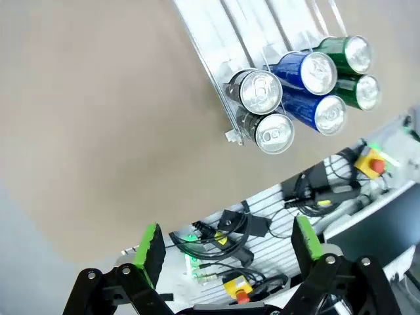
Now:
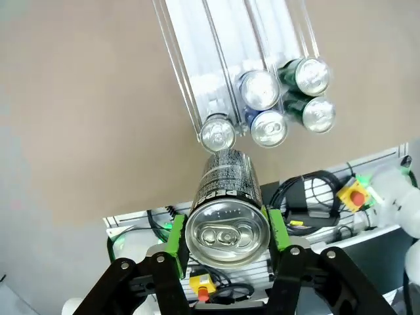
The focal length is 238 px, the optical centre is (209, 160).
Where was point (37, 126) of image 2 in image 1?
[25, 162]
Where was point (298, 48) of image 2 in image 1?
[316, 25]
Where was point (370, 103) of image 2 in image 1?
[382, 72]
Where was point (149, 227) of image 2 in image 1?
[173, 244]
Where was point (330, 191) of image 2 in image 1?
[346, 163]
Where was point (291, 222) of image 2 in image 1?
[317, 203]
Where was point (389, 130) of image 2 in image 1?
[400, 95]
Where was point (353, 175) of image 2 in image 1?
[365, 144]
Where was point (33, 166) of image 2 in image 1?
[29, 209]
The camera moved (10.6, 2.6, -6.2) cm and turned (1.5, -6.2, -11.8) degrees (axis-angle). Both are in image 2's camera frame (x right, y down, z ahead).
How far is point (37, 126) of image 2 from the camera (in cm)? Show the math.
Match in image 1: (25, 162)
Lens distortion: too large to triangulate
Depth ≈ 48.2 cm
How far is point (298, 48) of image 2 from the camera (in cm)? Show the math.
Match in image 1: (316, 25)
Lens distortion: too large to triangulate
Depth ≈ 39.3 cm
